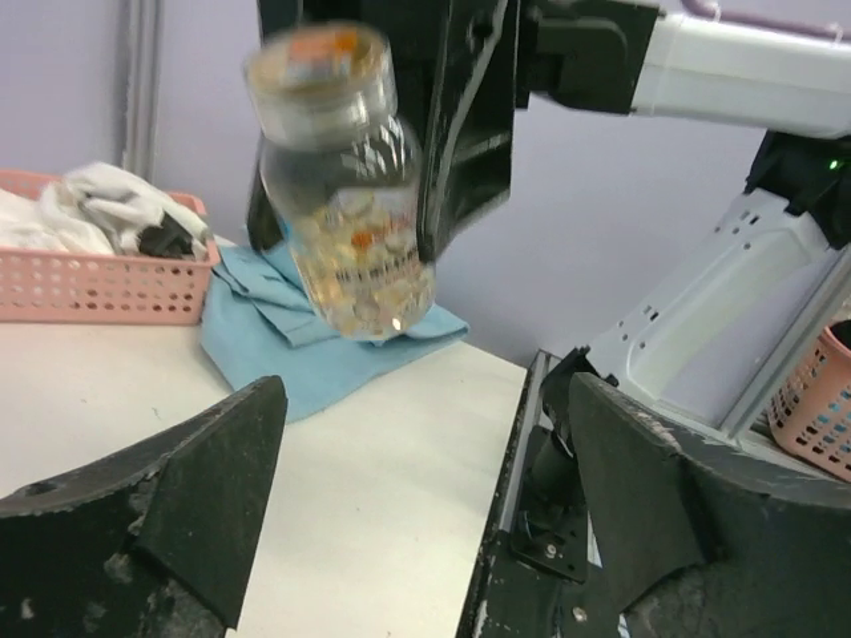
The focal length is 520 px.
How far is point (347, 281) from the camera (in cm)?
16.3
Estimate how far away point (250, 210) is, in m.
0.165
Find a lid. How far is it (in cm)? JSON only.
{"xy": [321, 80], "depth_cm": 12.8}
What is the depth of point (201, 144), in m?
0.830
